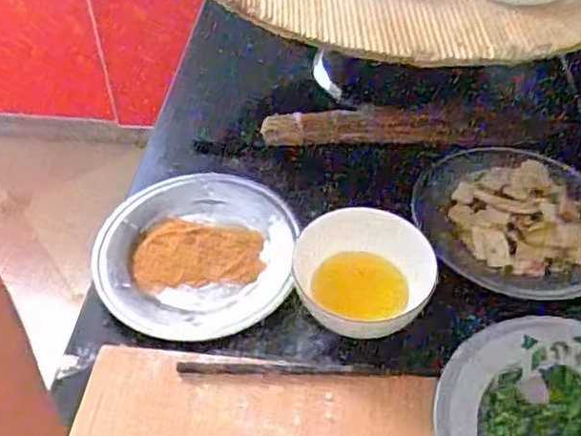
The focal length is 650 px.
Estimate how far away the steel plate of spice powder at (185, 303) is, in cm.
67.1
